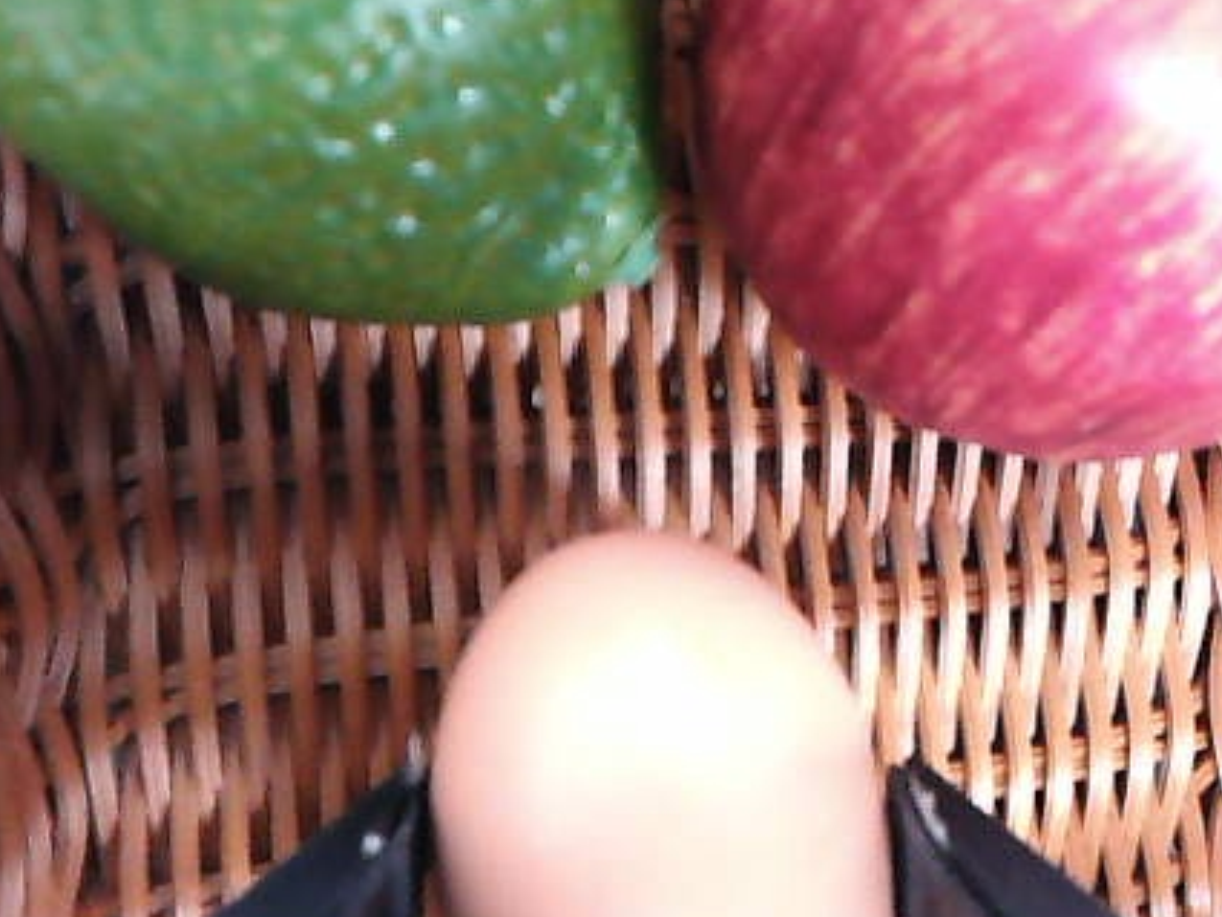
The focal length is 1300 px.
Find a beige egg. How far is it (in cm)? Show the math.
Location: (657, 786)
Opposite edges: (442, 877), (886, 834)
Apparent size = sqrt((886 - 442)^2 + (877 - 834)^2) = 446 px
Real size: about 4.0 cm
Depth = focal length * real size / apparent size = 1300 * 4.0 / 446 = 11.7 cm
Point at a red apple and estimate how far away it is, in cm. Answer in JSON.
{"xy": [1117, 139], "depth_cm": 8.1}
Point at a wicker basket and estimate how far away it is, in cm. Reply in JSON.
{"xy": [107, 564], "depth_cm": 13.6}
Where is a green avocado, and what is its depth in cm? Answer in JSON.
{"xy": [332, 47], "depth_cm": 9.0}
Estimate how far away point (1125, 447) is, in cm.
11.0
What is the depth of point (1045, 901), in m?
0.096
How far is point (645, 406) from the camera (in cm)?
14.4
